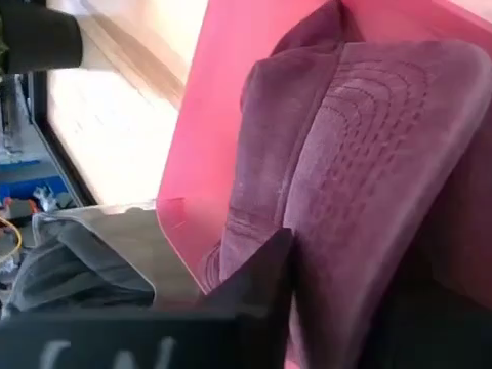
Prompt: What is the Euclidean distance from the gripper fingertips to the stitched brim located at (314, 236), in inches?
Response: 0.8in

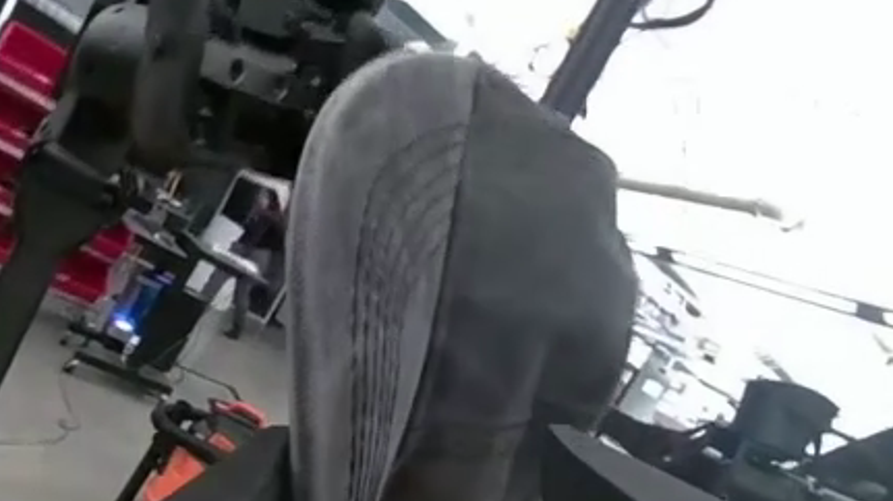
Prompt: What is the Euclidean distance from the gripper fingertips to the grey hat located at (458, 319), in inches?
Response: 1.0in

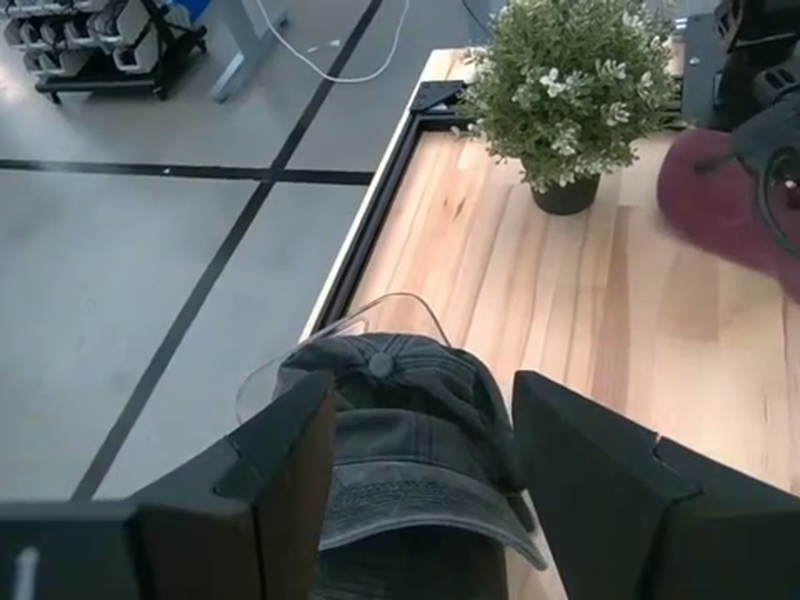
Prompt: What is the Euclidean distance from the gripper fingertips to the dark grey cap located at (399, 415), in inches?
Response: 8.9in

